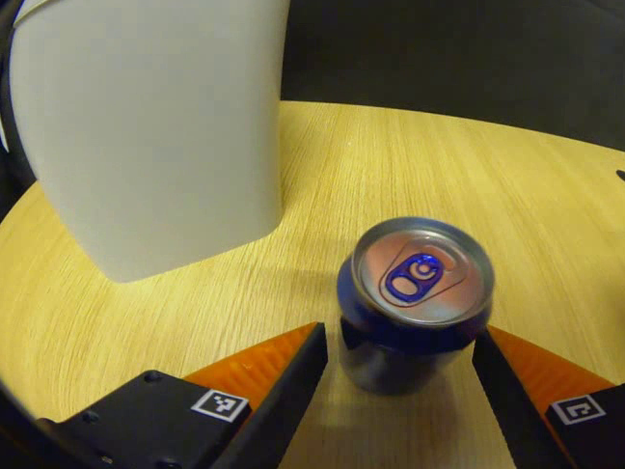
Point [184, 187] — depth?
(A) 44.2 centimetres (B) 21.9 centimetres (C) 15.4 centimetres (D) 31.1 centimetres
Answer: B
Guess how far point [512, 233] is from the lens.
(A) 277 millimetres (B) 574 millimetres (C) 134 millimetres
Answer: A
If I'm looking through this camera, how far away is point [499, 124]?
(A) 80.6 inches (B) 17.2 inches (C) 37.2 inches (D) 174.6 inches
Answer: B
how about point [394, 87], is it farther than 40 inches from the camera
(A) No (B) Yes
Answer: A
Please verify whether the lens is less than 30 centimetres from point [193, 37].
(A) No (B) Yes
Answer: B
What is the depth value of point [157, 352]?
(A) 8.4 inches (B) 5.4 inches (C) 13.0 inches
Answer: A
